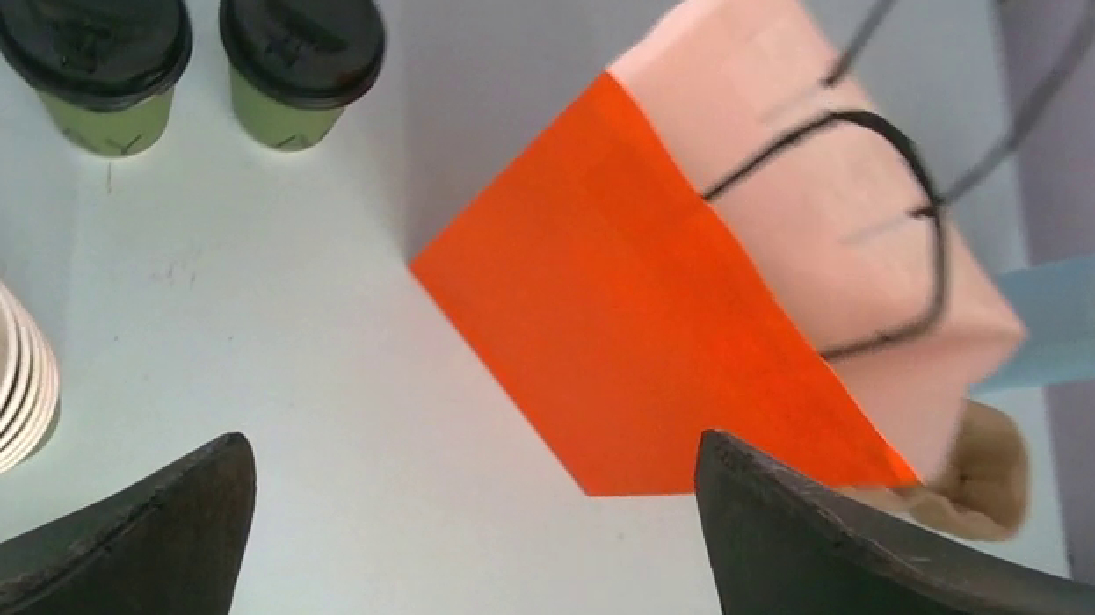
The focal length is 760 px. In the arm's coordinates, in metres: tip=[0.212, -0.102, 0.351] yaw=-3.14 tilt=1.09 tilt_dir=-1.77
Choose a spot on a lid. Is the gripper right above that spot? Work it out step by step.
Lid: at (299, 13)
Where the gripper would land: (277, 478)
Offset right in the image ≈ -0.013 m (measured parallel to the ground, though from here the point appears right of the landing spot)
Offset up in the image ≈ 0.241 m
Image right, in the arm's axes = (cos(yaw), sin(yaw)) = (cos(-3.14), sin(-3.14)) = (-1.000, -0.002)
Image up, in the arm's axes = (-sin(yaw), cos(yaw)) = (0.002, -1.000)
Move = offset right * image right + offset up * image up = -0.013 * (-1.000, -0.002) + 0.241 * (0.002, -1.000) = (0.013, -0.241) m
New position = tip + move = (0.212, -0.102) + (0.013, -0.241) = (0.225, -0.343) m
Distance to move = sqrt(0.013^2 + (-0.241)^2) = 0.241 m
Lined up (within 0.02 m)? 0.241 >= 0.02, so no
